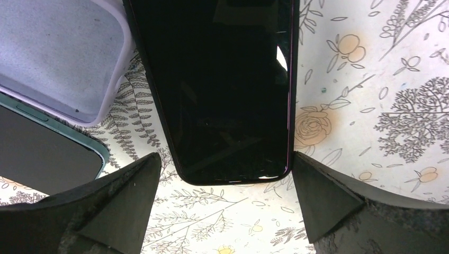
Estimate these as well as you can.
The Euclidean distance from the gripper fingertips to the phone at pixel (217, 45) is 72 millimeters.
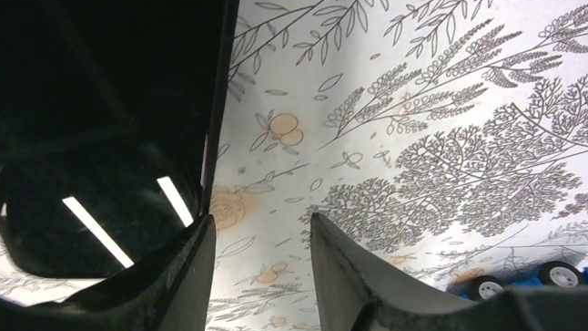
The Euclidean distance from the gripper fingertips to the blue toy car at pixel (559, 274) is 231 millimeters.
